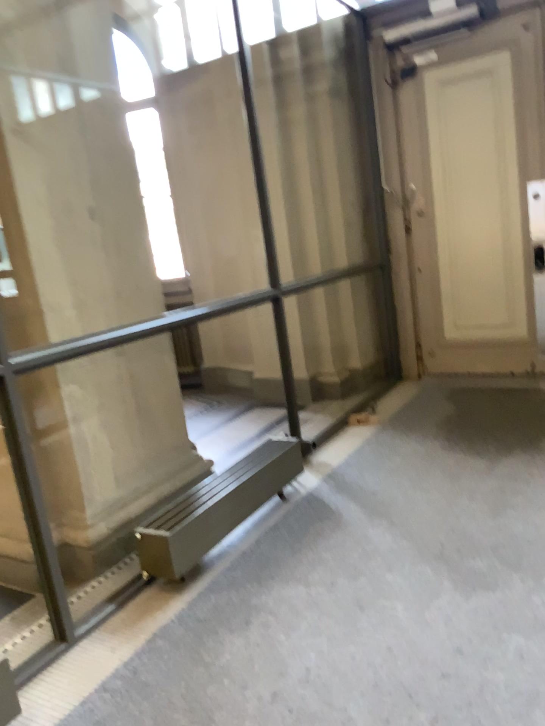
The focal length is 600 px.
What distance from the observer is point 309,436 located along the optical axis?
436cm

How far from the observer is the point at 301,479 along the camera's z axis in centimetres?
367

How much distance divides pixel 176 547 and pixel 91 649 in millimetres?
526

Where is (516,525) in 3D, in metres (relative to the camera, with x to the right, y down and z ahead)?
(1.12, 0.76, 2.78)

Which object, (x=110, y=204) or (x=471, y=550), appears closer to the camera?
(x=471, y=550)

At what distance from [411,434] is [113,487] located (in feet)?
6.79

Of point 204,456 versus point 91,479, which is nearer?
point 91,479

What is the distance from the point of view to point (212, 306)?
3297mm

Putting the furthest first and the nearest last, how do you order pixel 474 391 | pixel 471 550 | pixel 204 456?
1. pixel 474 391
2. pixel 204 456
3. pixel 471 550

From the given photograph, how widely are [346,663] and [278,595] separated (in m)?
0.50

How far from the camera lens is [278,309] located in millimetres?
3852

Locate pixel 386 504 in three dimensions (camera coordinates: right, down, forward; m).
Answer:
(0.59, 0.76, 3.16)

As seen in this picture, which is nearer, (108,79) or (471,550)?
(471,550)

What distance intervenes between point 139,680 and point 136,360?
5.50 ft

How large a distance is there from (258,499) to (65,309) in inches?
53.8

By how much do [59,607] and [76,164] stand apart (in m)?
2.03

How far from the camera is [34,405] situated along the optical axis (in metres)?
2.84

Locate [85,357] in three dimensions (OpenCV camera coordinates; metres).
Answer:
(-0.93, -0.02, 2.96)

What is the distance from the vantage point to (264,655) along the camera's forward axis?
7.04ft

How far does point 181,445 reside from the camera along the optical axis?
3627 mm

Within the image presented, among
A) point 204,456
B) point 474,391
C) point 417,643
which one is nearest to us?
point 417,643

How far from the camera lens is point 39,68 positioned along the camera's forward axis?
281 centimetres

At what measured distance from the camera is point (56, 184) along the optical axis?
2861mm
